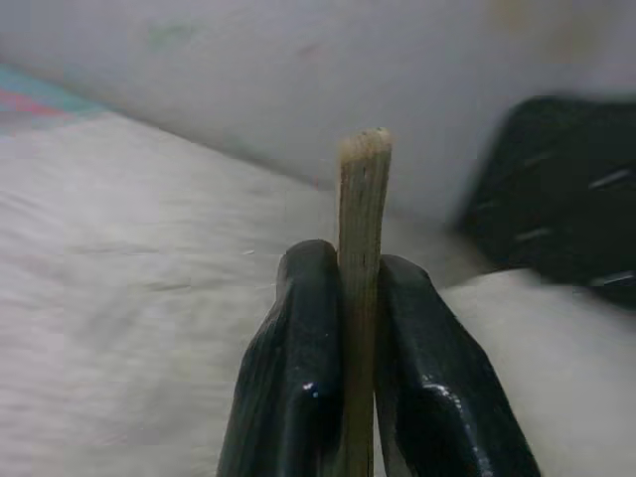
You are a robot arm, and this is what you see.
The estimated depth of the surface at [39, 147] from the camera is 32.0 inches.
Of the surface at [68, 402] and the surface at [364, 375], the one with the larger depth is the surface at [68, 402].
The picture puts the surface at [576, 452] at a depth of 14.4 inches.
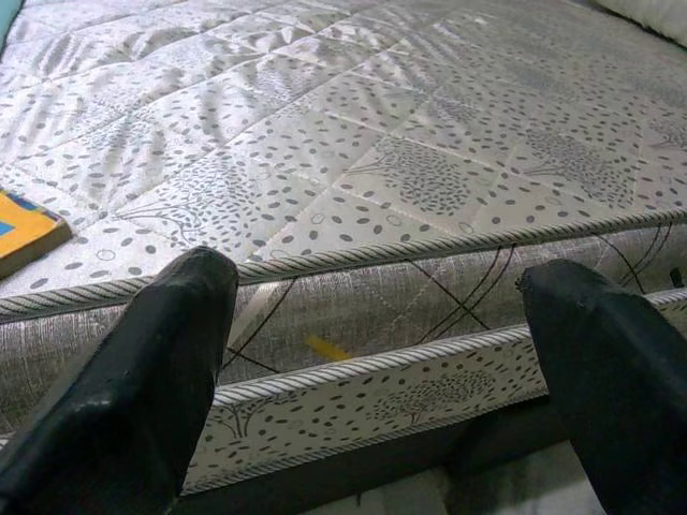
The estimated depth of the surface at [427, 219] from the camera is 11.6 inches.
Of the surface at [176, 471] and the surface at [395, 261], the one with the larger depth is the surface at [395, 261].
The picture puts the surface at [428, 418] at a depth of 14.9 inches.
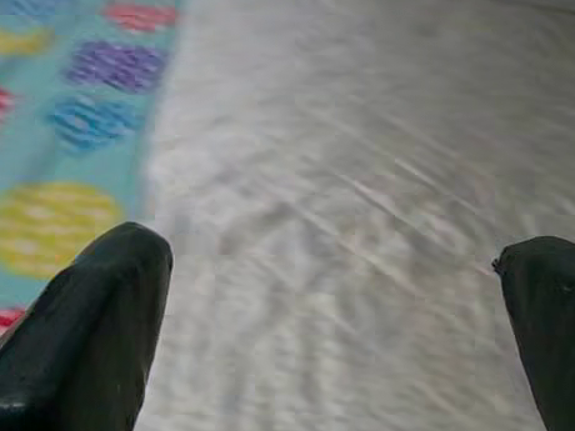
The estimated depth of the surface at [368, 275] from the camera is 22.5 inches.
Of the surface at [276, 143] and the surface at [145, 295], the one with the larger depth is the surface at [276, 143].
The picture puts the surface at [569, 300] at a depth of 3.1 inches.
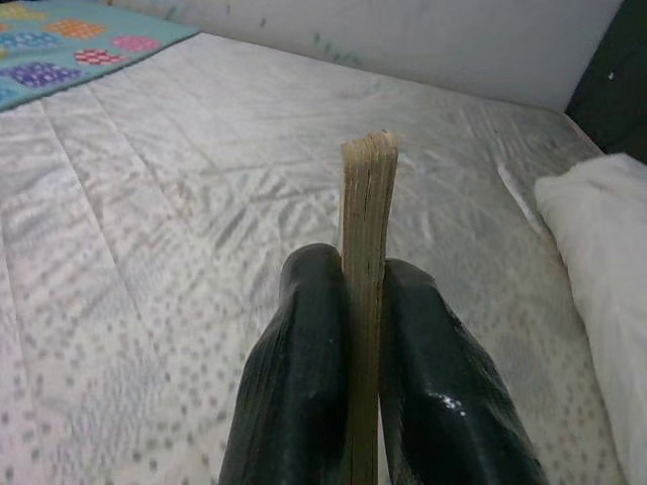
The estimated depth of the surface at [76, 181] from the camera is 22.8 inches.
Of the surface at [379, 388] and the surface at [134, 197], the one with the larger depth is the surface at [134, 197].
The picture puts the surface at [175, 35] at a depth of 48.4 inches.
